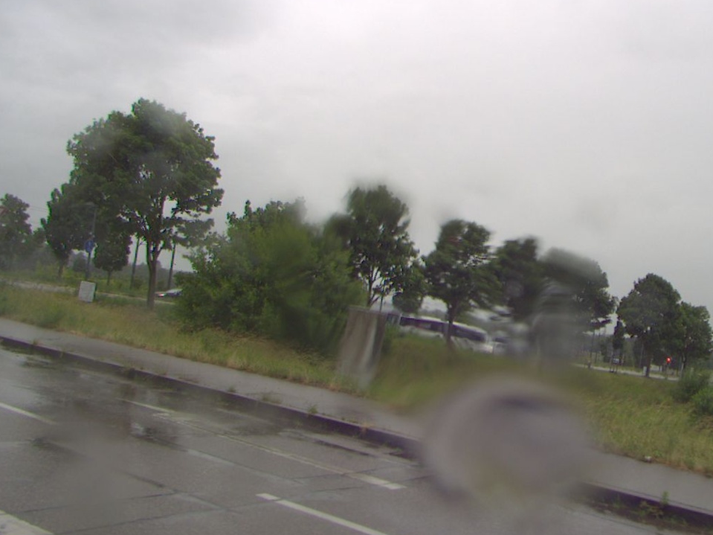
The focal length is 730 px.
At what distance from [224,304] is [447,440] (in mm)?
22545

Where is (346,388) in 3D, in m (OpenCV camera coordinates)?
(-0.14, 2.02, 12.80)

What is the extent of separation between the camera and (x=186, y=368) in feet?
45.9

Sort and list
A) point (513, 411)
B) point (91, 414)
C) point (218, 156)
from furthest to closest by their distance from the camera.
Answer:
point (218, 156), point (513, 411), point (91, 414)

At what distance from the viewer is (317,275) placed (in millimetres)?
31941

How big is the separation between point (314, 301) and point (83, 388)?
1989 centimetres

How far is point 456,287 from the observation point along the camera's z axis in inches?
2070

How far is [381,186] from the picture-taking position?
50681 millimetres

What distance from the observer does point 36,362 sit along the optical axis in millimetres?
14825

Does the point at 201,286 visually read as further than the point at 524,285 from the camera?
No

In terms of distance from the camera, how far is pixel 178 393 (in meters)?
11.9

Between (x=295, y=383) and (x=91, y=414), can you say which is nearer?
(x=91, y=414)

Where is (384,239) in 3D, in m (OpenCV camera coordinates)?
(1.89, -1.74, 47.92)

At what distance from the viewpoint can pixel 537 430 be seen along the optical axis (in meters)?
10.4

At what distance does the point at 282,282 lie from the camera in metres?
30.7

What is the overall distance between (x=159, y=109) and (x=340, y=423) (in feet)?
93.5

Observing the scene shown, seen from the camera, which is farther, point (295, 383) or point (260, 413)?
point (295, 383)

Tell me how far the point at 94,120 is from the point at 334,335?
15024 millimetres

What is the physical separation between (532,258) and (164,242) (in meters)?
31.7

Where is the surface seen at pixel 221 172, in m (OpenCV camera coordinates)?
(-6.30, -4.35, 37.35)

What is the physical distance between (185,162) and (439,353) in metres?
24.6

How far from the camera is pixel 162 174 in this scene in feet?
126

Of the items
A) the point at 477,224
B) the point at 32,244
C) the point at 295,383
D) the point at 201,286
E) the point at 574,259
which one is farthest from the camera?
the point at 32,244
